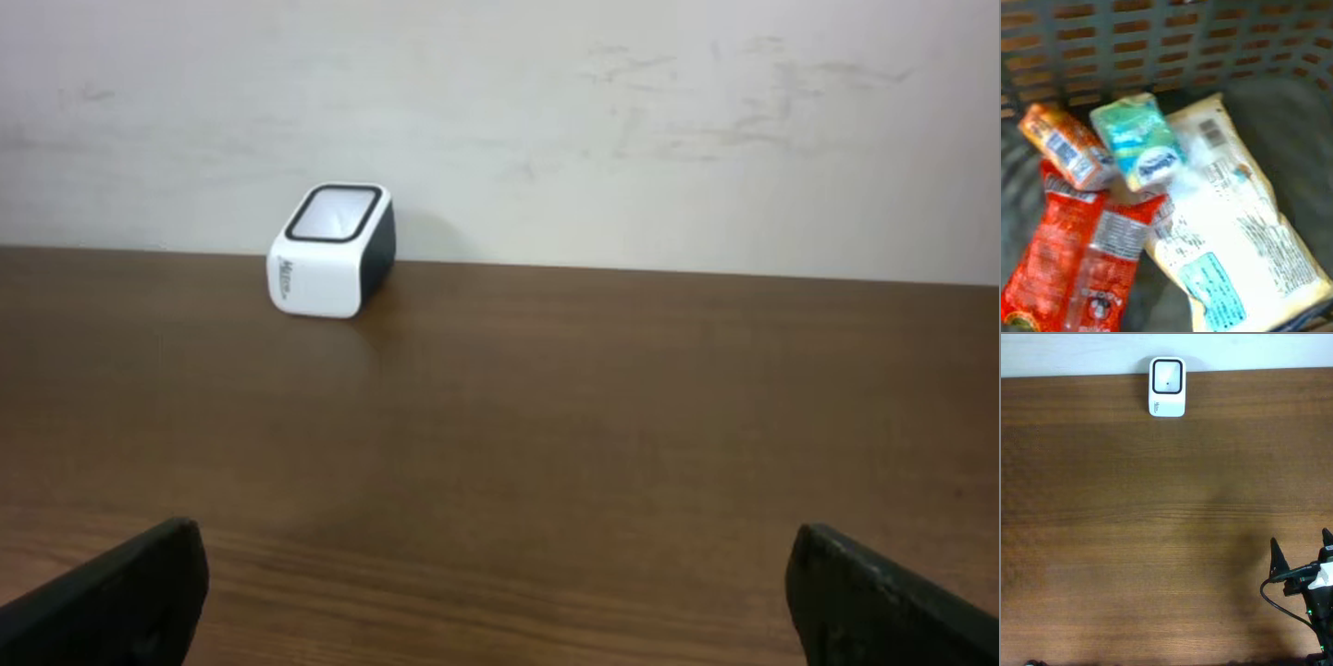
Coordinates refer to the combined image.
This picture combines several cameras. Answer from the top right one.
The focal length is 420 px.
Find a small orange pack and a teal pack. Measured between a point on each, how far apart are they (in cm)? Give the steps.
Small orange pack: pixel (1065, 146), depth ~ 31.2 cm
Teal pack: pixel (1136, 142), depth ~ 32.4 cm
Gap in the image plane ~ 5.2 cm
Depth gap = 32.4 - 31.2 = 1.2 cm
Straight-line distance = sqrt(gap in the image plane**2 + depth gap**2) = sqrt(5.2**2 + 1.2**2) = 5.3 cm
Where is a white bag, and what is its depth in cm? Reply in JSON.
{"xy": [1240, 238], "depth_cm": 33.8}
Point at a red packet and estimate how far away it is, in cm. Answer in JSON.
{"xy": [1075, 264], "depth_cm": 31.0}
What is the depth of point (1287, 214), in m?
0.40
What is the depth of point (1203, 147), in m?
0.36
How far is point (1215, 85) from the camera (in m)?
0.40
